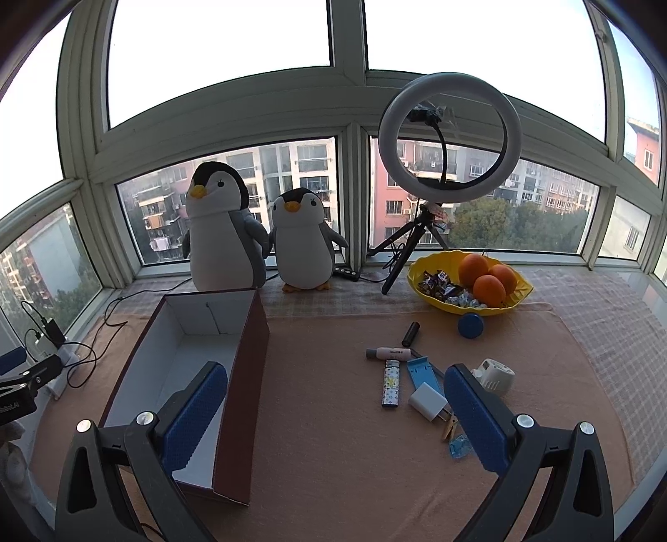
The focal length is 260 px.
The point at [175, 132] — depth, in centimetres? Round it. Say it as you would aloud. Thirty-nine centimetres
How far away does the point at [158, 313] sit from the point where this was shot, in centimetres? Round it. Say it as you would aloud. Thirty-seven centimetres
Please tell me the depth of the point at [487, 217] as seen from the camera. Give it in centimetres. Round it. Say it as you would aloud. Fifty-nine centimetres
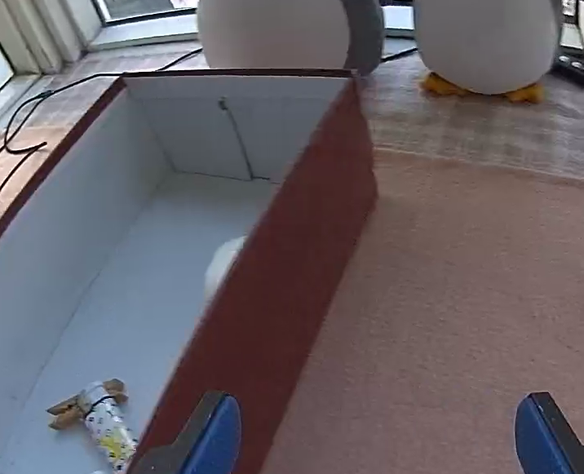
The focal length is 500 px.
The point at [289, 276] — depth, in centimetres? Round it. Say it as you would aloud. Twenty-four centimetres
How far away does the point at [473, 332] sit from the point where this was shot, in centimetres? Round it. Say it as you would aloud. Twenty-six centimetres
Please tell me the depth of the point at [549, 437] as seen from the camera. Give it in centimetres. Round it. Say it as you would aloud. Eight centimetres
